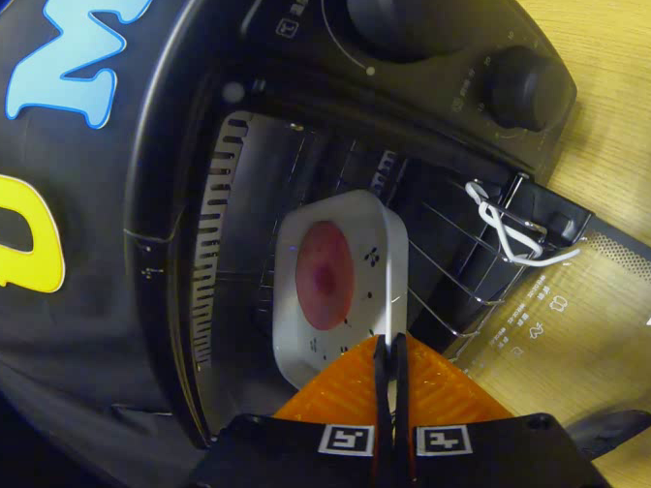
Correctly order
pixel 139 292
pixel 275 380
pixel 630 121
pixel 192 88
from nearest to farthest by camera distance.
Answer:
pixel 192 88 → pixel 139 292 → pixel 630 121 → pixel 275 380

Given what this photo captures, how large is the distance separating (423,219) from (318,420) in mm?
155

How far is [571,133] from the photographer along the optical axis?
0.141 metres

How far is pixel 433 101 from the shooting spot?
85 millimetres

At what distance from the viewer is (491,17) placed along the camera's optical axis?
67 mm

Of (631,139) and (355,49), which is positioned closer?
(355,49)

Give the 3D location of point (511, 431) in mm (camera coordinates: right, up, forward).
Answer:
(42, -56, 56)

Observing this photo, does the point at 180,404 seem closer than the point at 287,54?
No

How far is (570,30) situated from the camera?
0.123 metres

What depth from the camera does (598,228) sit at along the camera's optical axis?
0.101 m

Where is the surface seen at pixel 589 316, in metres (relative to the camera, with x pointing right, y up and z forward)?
(0.145, -0.053, 0.130)

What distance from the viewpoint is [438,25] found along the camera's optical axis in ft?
0.179

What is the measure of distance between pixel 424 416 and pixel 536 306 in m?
0.131

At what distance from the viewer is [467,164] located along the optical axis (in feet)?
0.382

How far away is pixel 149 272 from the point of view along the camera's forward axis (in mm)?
78

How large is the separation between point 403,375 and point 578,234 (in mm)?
104

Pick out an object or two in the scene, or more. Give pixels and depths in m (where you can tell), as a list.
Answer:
- white cord (511, 233)
- black toaster oven (177, 98): 0.057 m
- white square plate (371, 244)
- wire rack (449, 244)

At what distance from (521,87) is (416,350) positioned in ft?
0.417
